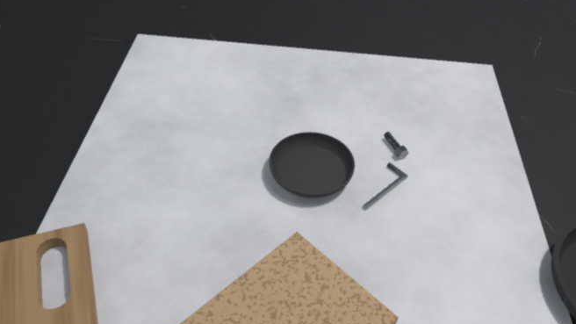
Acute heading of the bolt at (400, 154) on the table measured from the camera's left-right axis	66°
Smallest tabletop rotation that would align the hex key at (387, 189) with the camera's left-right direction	42°
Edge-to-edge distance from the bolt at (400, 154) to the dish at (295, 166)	37 mm
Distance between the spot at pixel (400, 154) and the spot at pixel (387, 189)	36 mm
